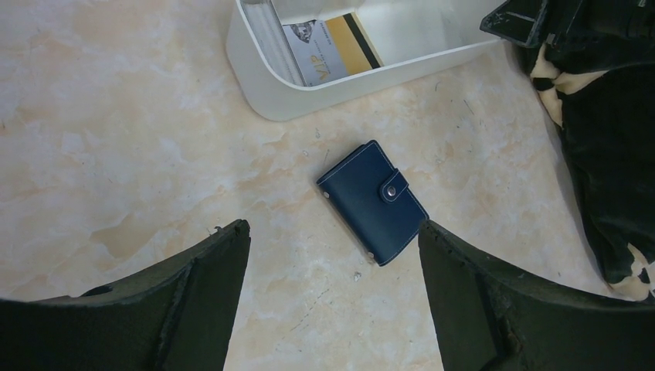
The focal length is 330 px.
i'm wondering: would 10 cm forward take the fingertips past the credit cards? Answer yes or no.
=> no
is the shut navy card holder seen at (371, 202) within 8.4 cm of the gripper fingertips, measured straight-line? Answer yes or no.
=> no
Picture-wise, does getting the shut navy card holder seen at (371, 202) to the credit cards require moving it down or up?
=> up
